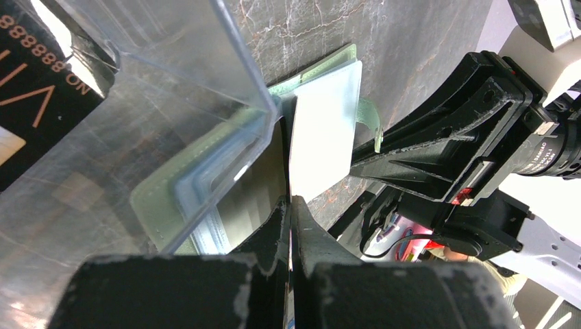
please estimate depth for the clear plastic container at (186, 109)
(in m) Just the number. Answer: 0.115
